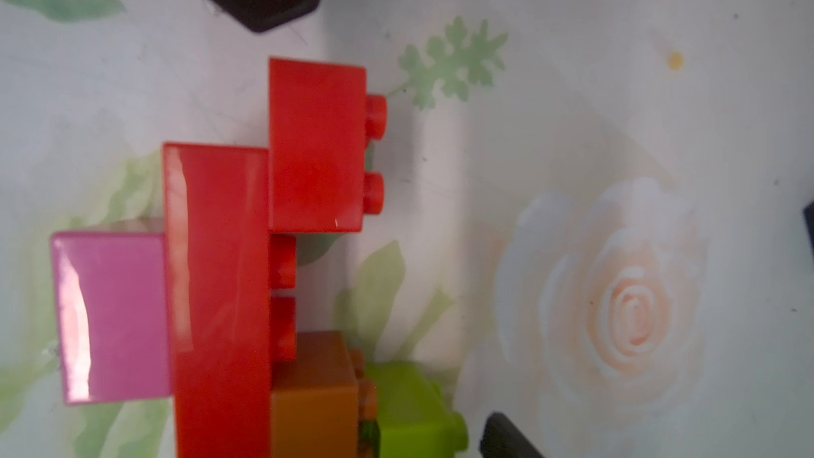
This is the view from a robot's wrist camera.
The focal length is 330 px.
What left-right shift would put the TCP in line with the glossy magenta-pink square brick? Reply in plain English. The lateral move that lines the hand up with the glossy magenta-pink square brick is 4.9 cm to the left.
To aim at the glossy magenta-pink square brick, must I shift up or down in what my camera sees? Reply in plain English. In this camera frame, the fingers aim at the glossy magenta-pink square brick once they move up.
